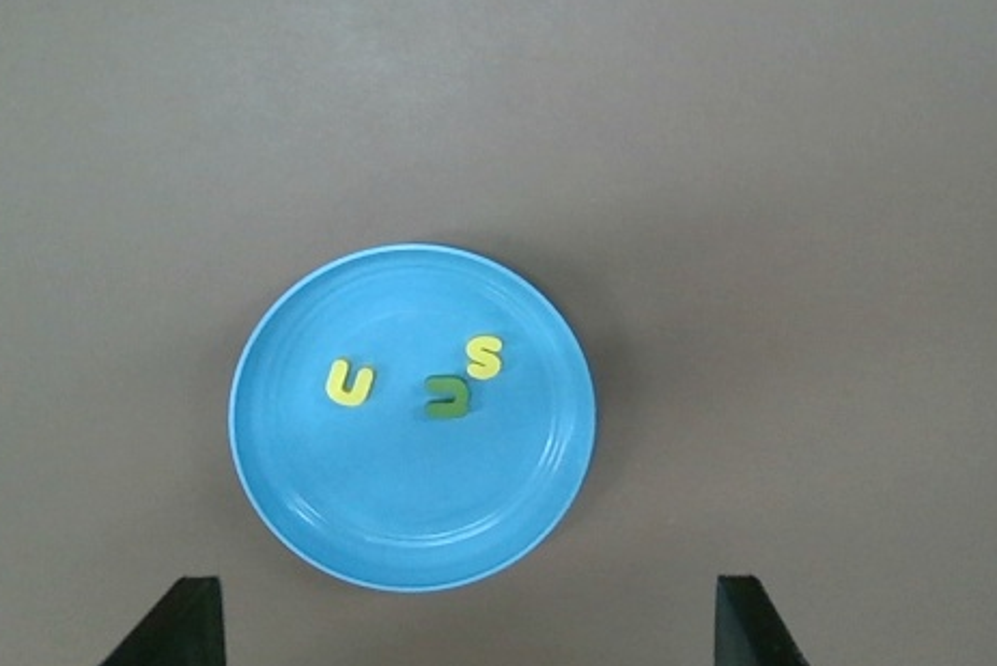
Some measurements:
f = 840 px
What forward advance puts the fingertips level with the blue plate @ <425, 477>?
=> 308 millimeters
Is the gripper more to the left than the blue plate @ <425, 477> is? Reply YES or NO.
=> NO
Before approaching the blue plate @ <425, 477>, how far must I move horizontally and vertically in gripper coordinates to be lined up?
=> 48 millimeters to the left; 80 millimeters down
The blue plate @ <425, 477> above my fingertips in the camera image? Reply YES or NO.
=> YES
